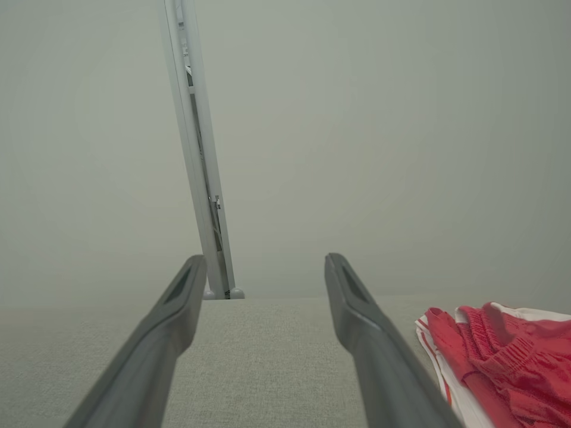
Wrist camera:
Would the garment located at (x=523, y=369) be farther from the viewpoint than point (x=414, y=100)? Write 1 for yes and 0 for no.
0
